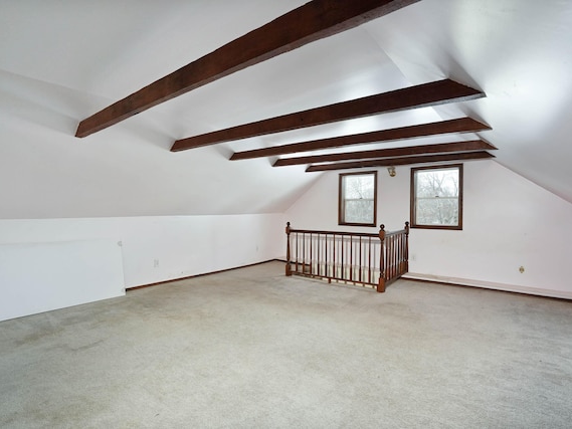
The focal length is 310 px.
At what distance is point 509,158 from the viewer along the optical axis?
396 centimetres

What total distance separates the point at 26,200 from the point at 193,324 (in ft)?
8.13

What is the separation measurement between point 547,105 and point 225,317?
3.52 meters

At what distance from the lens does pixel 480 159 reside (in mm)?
4978

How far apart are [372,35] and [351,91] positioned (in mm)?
977

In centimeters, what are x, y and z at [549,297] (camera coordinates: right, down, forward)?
(392, 124, 455)

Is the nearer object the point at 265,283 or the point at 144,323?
the point at 144,323

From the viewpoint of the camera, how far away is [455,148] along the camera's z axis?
4267mm

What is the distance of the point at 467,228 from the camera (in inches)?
208

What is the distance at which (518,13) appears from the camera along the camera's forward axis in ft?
3.34

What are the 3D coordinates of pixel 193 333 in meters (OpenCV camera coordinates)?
(-0.99, 1.26, 3.27)

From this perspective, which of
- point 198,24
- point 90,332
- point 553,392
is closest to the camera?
point 198,24

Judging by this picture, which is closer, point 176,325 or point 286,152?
point 176,325

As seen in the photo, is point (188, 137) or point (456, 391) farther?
point (188, 137)

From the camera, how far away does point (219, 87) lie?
2.73 metres

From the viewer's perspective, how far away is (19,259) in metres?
3.84

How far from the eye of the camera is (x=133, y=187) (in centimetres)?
435

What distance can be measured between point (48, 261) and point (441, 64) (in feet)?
16.0

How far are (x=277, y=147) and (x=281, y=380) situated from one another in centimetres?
303

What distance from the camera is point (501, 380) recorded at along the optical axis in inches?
93.4

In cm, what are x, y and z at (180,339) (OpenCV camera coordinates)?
(-107, 127, 312)

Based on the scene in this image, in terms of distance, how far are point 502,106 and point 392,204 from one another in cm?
410

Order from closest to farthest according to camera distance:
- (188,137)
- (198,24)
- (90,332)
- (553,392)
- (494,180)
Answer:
1. (198,24)
2. (553,392)
3. (90,332)
4. (188,137)
5. (494,180)
